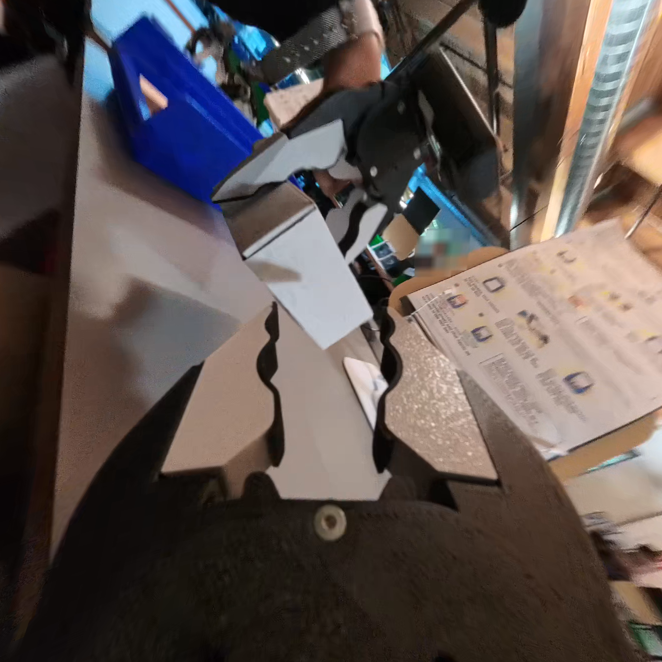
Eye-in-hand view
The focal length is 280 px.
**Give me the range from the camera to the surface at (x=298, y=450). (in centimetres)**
28.0 cm

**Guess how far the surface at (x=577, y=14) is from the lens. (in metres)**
2.010 m

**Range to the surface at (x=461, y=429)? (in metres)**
0.071 m

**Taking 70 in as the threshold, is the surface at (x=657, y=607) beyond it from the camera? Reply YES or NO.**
YES

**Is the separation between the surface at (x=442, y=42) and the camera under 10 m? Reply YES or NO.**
YES

